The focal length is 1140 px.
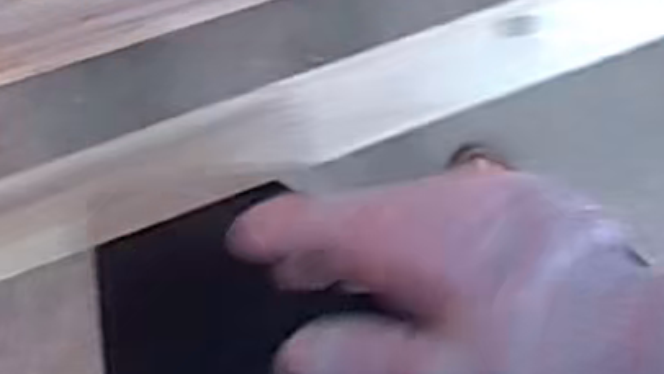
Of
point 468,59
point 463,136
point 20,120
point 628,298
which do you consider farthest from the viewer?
point 463,136

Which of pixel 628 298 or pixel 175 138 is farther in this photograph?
pixel 175 138

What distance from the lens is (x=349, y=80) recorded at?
1.640 ft

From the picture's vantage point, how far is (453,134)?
129.3cm

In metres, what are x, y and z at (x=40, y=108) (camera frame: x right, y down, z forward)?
(-0.301, -0.081, 1.156)

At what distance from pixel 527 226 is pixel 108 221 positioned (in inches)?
7.30

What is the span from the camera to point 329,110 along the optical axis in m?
0.498

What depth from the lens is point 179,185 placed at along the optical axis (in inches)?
19.03

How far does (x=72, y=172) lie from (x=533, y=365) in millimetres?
211

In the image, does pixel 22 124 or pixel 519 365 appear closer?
pixel 519 365

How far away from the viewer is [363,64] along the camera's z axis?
503mm

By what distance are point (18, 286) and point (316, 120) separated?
2.604 ft

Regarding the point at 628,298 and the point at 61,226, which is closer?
the point at 628,298

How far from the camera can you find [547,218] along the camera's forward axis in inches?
15.09

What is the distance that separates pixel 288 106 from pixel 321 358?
0.141 m

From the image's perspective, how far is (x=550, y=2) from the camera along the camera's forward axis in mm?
535

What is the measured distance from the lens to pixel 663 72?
4.488 ft

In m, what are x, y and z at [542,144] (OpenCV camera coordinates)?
(0.245, -0.050, 1.357)

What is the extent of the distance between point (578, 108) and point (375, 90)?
0.895 metres

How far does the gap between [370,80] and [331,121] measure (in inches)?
1.00

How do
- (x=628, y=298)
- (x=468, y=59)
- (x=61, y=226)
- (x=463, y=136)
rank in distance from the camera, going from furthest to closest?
(x=463, y=136) > (x=468, y=59) > (x=61, y=226) > (x=628, y=298)

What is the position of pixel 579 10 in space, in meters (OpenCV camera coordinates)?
(0.115, -0.083, 0.543)

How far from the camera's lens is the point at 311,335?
15.34 inches
